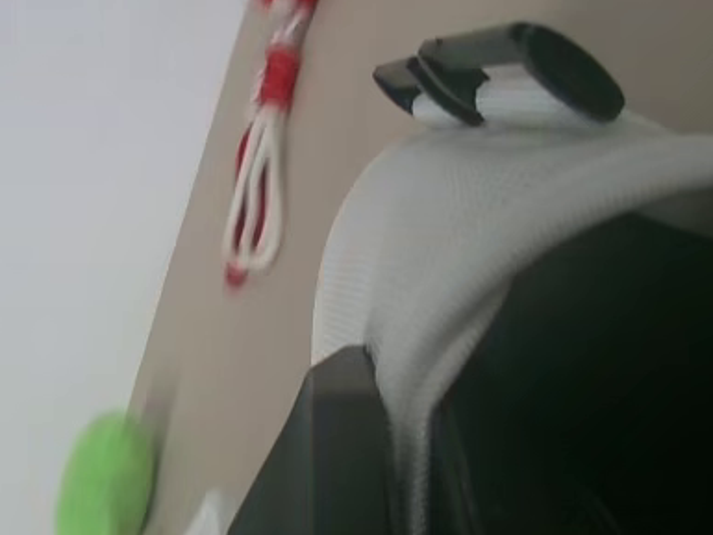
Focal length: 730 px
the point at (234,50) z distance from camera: 56.2cm
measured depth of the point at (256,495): 6.5cm
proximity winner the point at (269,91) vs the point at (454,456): The point at (454,456)
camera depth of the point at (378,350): 8.0cm
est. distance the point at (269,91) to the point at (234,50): 18.7cm
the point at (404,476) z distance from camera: 7.0cm
